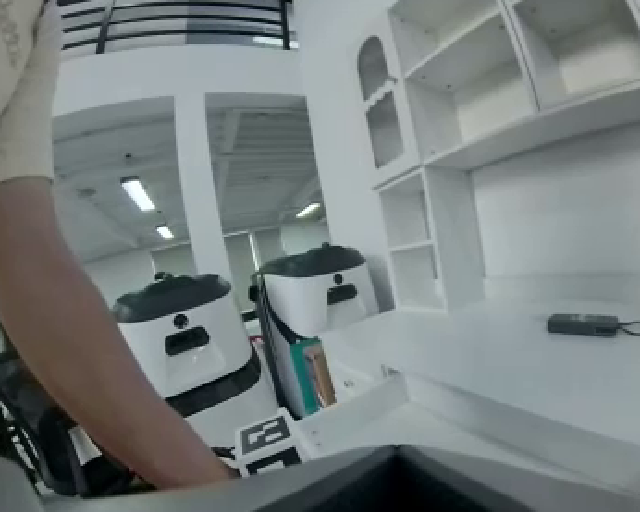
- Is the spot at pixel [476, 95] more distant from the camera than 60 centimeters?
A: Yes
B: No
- A: Yes
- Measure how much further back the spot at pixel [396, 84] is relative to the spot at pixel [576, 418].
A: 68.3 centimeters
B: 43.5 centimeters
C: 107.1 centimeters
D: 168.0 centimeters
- A: 68.3 centimeters
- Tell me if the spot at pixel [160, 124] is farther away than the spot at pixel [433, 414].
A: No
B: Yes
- B: Yes
